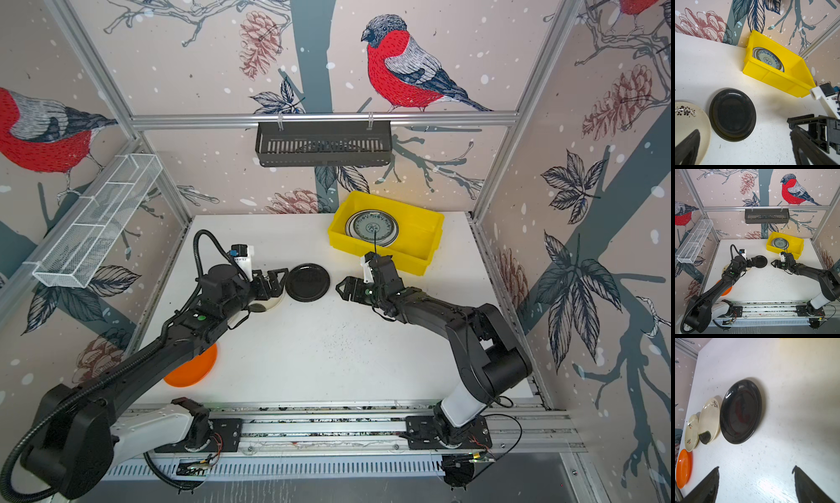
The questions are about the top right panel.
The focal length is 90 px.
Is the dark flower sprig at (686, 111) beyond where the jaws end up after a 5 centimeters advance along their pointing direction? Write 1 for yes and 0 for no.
1
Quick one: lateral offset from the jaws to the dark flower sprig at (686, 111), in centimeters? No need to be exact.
left: 15 centimeters
